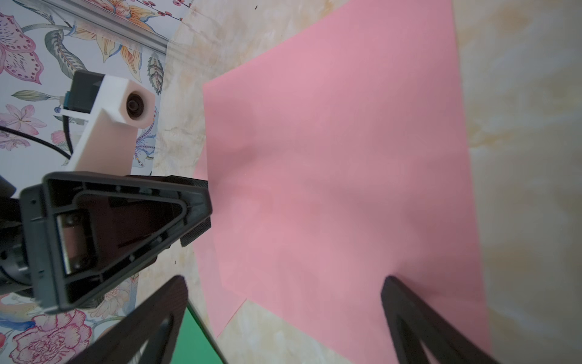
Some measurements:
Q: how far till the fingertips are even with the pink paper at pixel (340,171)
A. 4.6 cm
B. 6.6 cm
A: A. 4.6 cm
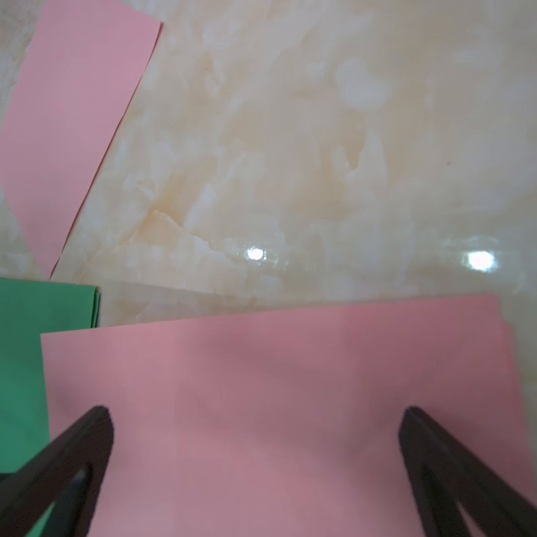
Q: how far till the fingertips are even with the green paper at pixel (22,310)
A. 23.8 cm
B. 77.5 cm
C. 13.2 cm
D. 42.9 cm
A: C. 13.2 cm
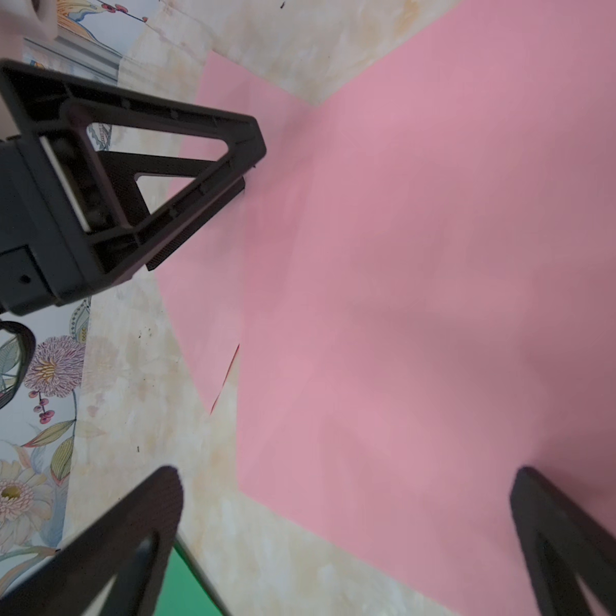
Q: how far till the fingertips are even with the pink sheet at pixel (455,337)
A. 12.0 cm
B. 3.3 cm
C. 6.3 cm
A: B. 3.3 cm
